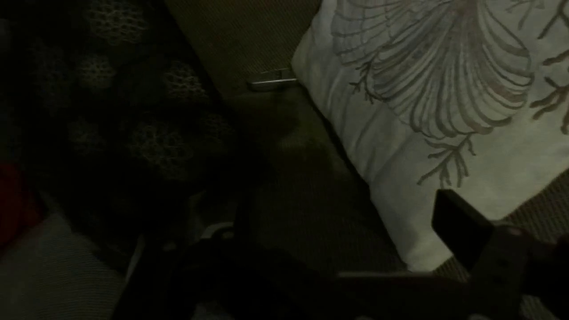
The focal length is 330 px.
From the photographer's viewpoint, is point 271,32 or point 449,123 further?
point 271,32

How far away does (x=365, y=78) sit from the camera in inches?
15.60

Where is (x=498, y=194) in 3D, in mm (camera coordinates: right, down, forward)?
(190, 30, 294)

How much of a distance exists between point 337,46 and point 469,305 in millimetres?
419

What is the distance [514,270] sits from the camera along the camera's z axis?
0.09 meters

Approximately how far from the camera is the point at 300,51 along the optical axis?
1.770ft

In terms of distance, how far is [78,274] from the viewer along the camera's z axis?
2.221 feet

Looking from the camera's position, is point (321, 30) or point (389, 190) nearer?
point (389, 190)

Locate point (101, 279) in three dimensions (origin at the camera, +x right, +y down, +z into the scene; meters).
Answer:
(-0.367, 0.234, 0.646)

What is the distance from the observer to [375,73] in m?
0.39

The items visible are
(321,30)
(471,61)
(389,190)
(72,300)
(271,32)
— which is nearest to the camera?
(471,61)

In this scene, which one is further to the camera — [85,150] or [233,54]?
[233,54]

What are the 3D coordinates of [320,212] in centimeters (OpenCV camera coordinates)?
(4.3, 6.4, 41.0)

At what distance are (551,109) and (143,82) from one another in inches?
16.93

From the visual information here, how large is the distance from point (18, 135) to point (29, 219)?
43.5cm

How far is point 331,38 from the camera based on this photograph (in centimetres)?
45.9

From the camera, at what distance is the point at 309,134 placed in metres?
0.51

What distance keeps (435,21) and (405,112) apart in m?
0.10

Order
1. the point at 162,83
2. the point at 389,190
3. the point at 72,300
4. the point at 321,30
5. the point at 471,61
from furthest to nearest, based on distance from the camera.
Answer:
1. the point at 72,300
2. the point at 321,30
3. the point at 162,83
4. the point at 389,190
5. the point at 471,61

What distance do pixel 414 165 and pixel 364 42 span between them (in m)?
0.17

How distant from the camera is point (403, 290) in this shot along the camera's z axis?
0.293 feet

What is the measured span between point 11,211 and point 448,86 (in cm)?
98.7

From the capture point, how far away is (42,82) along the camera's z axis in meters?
0.46
